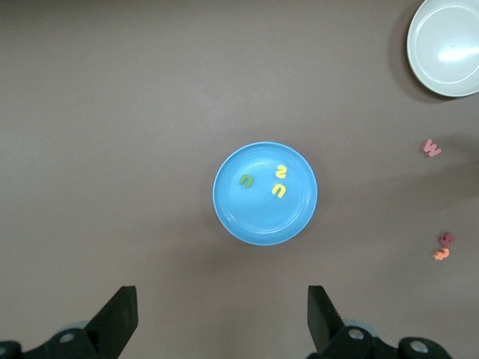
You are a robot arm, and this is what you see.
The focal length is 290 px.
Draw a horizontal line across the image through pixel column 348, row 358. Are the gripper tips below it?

no

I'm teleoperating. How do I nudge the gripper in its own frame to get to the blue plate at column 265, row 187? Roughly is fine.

6 cm to the right / 2 cm up / 40 cm forward

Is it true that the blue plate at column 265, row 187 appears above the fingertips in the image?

yes

